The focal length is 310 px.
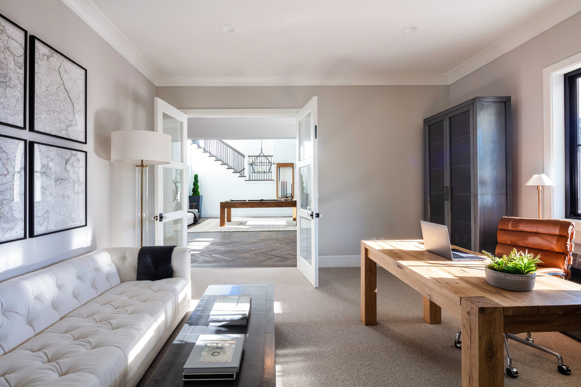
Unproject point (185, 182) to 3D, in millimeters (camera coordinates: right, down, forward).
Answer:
(-1460, -151, 4277)

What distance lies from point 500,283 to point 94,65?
3.54 m

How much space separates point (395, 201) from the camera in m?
4.54

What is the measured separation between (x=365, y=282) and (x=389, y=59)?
291 cm

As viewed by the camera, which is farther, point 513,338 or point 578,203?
point 578,203

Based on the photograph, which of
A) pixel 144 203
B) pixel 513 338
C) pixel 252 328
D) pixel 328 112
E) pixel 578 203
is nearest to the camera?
pixel 252 328

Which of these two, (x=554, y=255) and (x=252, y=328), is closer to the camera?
(x=252, y=328)

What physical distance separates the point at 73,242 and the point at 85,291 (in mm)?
553

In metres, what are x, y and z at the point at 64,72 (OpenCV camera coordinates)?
(-1.76, -0.94, 2.40)

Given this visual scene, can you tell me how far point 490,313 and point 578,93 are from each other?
2912 mm

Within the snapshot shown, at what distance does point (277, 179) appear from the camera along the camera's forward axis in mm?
12320

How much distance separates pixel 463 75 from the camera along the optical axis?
4215mm

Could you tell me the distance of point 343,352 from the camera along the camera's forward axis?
216 centimetres

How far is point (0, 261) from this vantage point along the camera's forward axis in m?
1.86

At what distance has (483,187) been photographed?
331cm

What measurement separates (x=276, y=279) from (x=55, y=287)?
2388mm

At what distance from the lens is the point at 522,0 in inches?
107

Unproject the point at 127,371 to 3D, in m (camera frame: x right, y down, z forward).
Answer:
(-0.80, 0.88, 1.52)

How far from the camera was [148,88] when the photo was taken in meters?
4.15

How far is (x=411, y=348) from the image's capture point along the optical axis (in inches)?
86.7

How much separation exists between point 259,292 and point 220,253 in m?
3.18

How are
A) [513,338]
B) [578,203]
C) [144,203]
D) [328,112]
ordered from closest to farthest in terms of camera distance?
1. [513,338]
2. [578,203]
3. [144,203]
4. [328,112]

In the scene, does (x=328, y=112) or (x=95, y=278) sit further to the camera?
(x=328, y=112)
